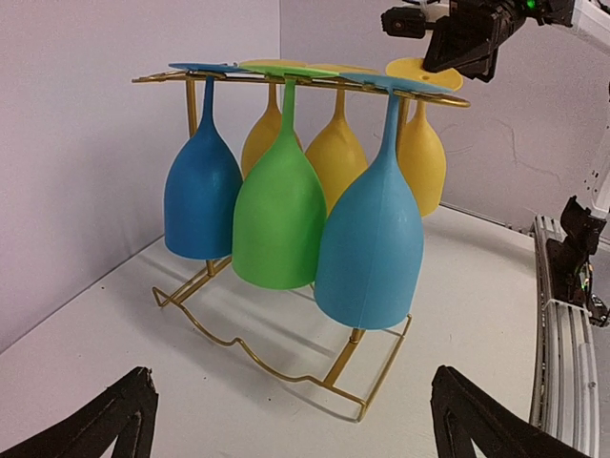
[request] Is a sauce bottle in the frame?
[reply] No
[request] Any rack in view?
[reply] Yes
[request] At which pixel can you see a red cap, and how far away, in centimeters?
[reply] Not visible
